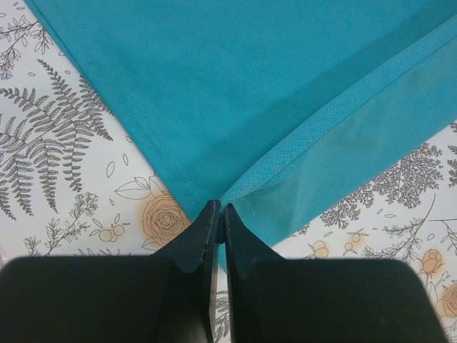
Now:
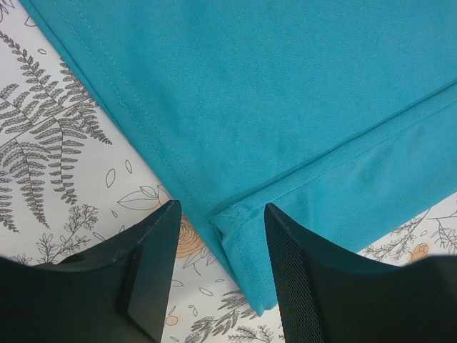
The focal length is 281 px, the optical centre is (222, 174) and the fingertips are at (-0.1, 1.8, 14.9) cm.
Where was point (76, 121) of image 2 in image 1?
[87, 122]
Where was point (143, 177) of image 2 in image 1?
[137, 169]
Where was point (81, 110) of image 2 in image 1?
[91, 113]
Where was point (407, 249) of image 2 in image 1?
[414, 255]
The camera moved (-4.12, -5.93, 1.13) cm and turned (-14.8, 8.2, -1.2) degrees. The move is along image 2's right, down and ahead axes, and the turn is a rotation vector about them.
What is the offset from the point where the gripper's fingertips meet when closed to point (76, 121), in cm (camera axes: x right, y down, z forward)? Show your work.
Same point in image 1: (87, 122)
Lens distortion: small
With the camera's turn undone = (87, 122) rotated by (14.8, -8.2, 1.2) degrees = (19, 28)
Parallax in y = 28 - 121 = -93 px
Pixels from centre = 28 - 174 = -146 px
Depth = (focal length * move down - pixels from centre * move ahead) / parallax = (281 * (-5.93) - (-146) * 1.13) / (-93) = (-1666.33 - (-164.98)) / (-93) = -1501.35 / (-93) = 16.1 cm
Right of the camera = (x - centre x) * depth / focal length = (76 - 222) * 16.1 / 281 = -8.4 cm
Down from the camera = (y - centre y) * depth / focal length = (121 - 174) * 16.1 / 281 = -3.0 cm
From the fingertips = (right, down, depth) - fingertips = (-8.4, -3.0, 16.1) - (-0.1, 1.8, 14.9) = (-8.3, -4.8, 1.2) cm
Would the fingertips close on that exact spot? no
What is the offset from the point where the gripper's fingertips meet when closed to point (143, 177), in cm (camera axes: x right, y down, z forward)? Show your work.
Same point in image 1: (137, 169)
Lens distortion: small
With the camera's turn undone = (137, 169) rotated by (14.8, -8.2, 1.2) degrees = (87, 89)
Parallax in y = 89 - 177 = -88 px
Pixels from centre = 89 - 174 = -85 px
Depth = (focal length * move down - pixels from centre * move ahead) / parallax = (281 * (-5.93) - (-85) * 1.13) / (-88) = (-1666.33 - (-96.05)) / (-88) = -1570.28 / (-88) = 17.8 cm
Right of the camera = (x - centre x) * depth / focal length = (143 - 222) * 17.8 / 281 = -5.0 cm
Down from the camera = (y - centre y) * depth / focal length = (177 - 174) * 17.8 / 281 = 0.2 cm
From the fingertips = (right, down, depth) - fingertips = (-5.0, 0.2, 17.8) - (-0.1, 1.8, 14.9) = (-4.9, -1.6, 2.9) cm
Would the fingertips close on that exact spot? no
